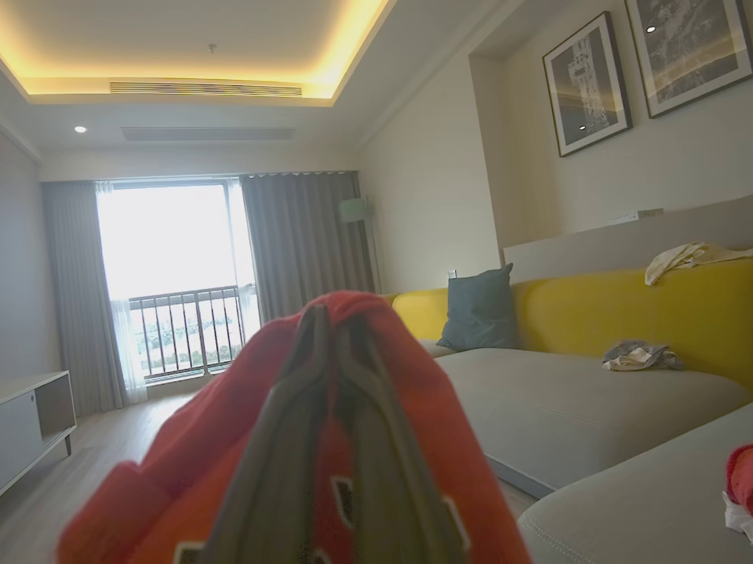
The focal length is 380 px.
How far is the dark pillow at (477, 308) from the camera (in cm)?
197.5
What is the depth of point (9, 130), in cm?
264.2
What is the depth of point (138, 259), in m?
3.41
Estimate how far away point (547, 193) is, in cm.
227.8
